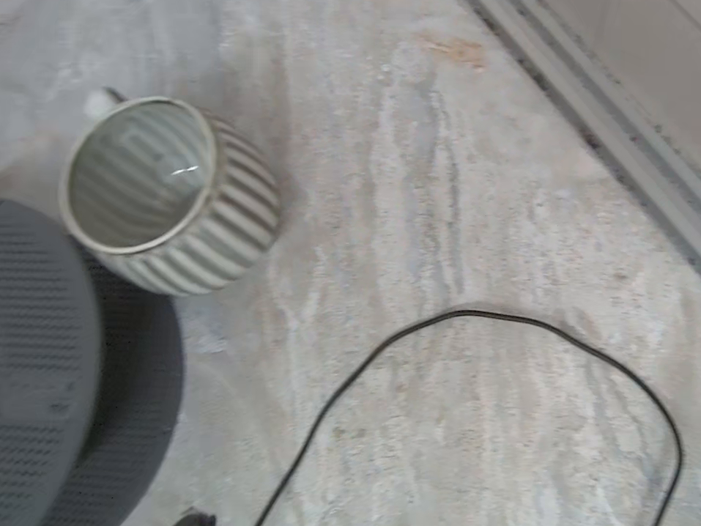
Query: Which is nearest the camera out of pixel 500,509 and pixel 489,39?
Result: pixel 500,509
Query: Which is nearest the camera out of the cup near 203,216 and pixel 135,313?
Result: cup near 203,216
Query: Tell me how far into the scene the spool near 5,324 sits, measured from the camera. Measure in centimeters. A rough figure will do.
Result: 30
